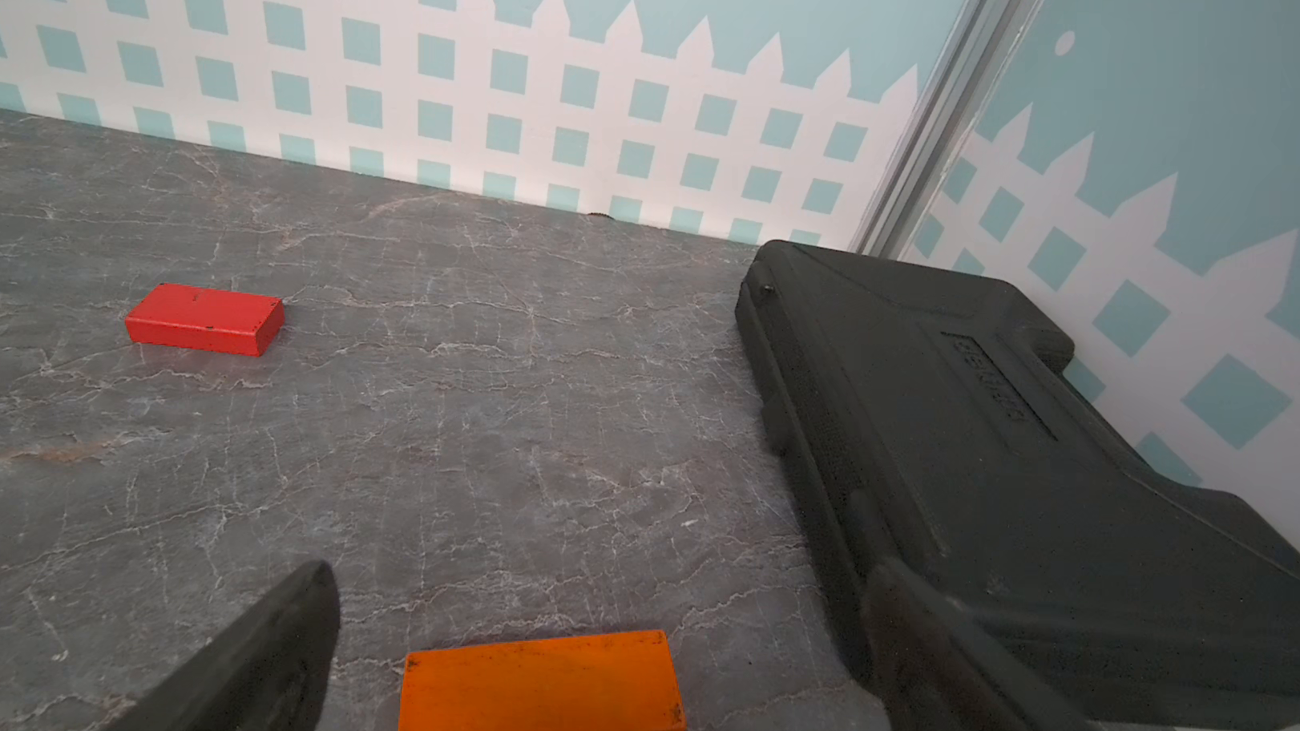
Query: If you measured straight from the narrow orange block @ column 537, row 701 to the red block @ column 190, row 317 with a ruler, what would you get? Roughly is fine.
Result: about 9 inches
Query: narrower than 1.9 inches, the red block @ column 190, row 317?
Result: yes
